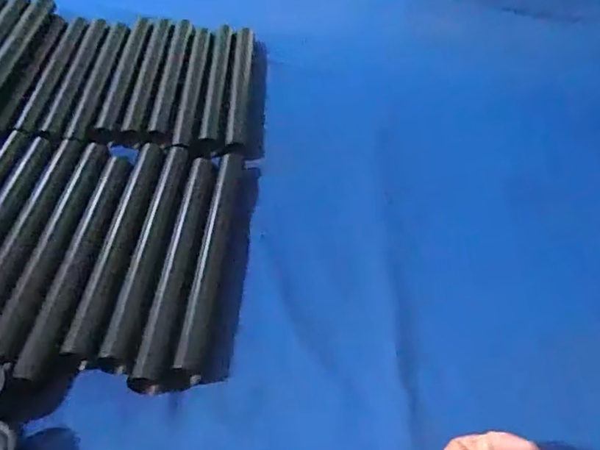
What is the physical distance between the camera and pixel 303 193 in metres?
0.521

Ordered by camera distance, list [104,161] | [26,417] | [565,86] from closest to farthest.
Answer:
[26,417] → [104,161] → [565,86]

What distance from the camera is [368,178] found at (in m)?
0.549

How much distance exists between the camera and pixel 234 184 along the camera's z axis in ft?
1.675

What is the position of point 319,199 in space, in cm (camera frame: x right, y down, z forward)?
(1.8, -2.4, 51.9)

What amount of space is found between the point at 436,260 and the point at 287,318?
0.493 feet

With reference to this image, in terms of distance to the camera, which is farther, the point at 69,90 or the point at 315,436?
the point at 69,90

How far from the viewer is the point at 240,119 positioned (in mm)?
579

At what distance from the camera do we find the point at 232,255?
0.457 metres

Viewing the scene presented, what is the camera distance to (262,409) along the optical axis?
0.375m

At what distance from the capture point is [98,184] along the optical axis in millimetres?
500

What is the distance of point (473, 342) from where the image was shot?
1.434 feet

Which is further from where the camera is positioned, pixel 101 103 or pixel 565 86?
pixel 565 86

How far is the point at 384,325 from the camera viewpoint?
42.6cm

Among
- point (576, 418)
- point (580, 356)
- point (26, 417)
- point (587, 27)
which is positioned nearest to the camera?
point (26, 417)

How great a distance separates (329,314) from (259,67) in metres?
0.346

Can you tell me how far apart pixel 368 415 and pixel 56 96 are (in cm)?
45.4

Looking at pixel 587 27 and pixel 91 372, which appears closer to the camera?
pixel 91 372

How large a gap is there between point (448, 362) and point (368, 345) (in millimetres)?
61

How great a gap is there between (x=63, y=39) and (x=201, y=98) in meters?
0.203

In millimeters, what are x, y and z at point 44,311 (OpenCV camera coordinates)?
(-183, 62, 400)

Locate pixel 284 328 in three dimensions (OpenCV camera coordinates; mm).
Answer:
(-12, 77, 417)

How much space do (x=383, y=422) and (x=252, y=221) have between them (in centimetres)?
20.3
